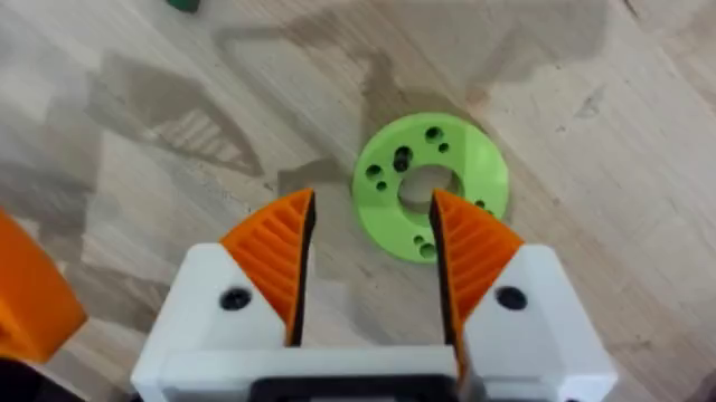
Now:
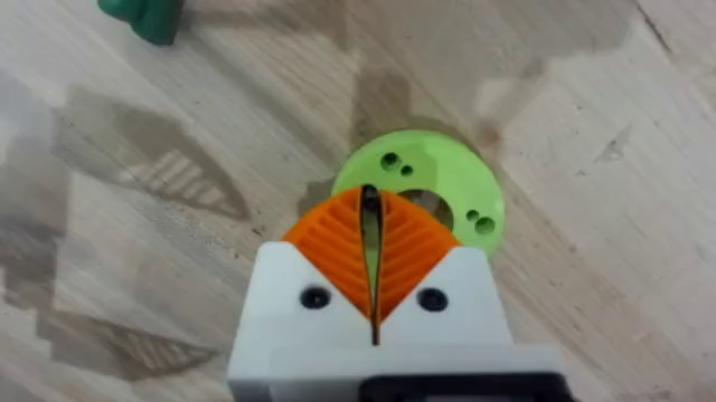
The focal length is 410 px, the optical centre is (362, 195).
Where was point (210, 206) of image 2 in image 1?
[227, 162]
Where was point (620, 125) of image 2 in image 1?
[595, 84]
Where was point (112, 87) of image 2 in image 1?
[141, 52]
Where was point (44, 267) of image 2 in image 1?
[74, 222]
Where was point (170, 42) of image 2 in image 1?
[194, 9]
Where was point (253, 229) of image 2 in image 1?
[265, 184]
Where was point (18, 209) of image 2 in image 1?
[53, 166]
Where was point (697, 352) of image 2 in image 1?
[674, 301]
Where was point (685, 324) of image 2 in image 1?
[662, 274]
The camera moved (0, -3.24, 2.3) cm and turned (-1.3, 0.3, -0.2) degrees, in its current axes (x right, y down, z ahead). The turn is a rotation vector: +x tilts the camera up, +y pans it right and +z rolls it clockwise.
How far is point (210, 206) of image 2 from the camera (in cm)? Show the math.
In image 1: (227, 162)
Lens distortion: small
Without the rotation = (227, 162) rotated by (1.3, -0.3, 0.2) degrees = (224, 152)
Disparity in y = 152 − 206 = -54 px
Pixels from centre = 152 − 195 = -43 px
Depth = (focal length × move down − pixels from centre × move ahead) ÷ disparity = (410 × (-3.24) − (-43) × 2.3) ÷ (-54) = (-1328.4 − (-98.9)) ÷ (-54) = -1229.5 ÷ (-54) = 22.8 cm
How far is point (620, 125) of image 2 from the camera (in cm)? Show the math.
In image 1: (595, 84)
Lens distortion: small
Without the rotation = (595, 84) rotated by (1.3, -0.3, 0.2) degrees = (594, 75)
Disparity in y = 75 − 125 = -50 px
Pixels from centre = 75 − 195 = -120 px
Depth = (focal length × move down − pixels from centre × move ahead) ÷ disparity = (410 × (-3.24) − (-120) × 2.3) ÷ (-50) = (-1328.4 − (-276)) ÷ (-50) = -1052.4 ÷ (-50) = 21.0 cm
